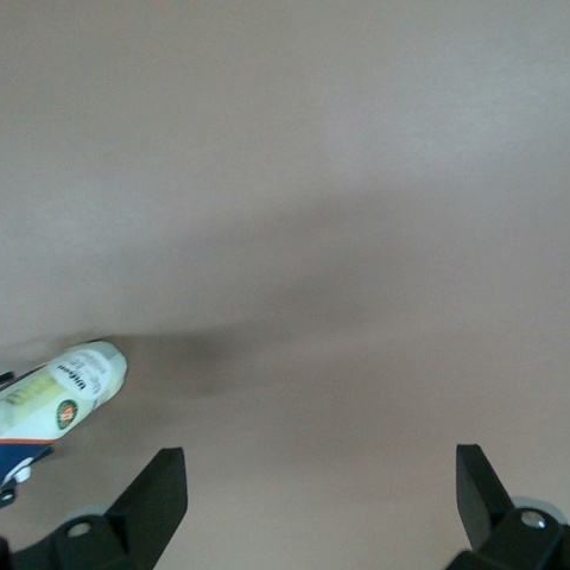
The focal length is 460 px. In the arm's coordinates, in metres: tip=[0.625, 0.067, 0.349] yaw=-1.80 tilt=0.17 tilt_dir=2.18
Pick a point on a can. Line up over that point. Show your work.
Can: at (14, 424)
Where the gripper would land: (375, 264)
Error right in the picture: about -0.297 m
Error up in the picture: about -0.107 m
Picture right, in the arm's axes = (cos(yaw), sin(yaw)) = (cos(-1.80), sin(-1.80)) = (-0.227, -0.974)
Picture up, in the arm's axes = (-sin(yaw), cos(yaw)) = (0.974, -0.227)
Move = error right * picture right + error up * picture up = -0.297 * (-0.227, -0.974) + (-0.107) * (0.974, -0.227) = (-0.037, 0.314) m
Goal = tip + move = (0.625, 0.067) + (-0.037, 0.314) = (0.588, 0.381) m
Distance to move = sqrt((-0.037)^2 + 0.314^2) = 0.316 m
Lined up to begin with (within 0.02 m)? 0.316 >= 0.02, so no
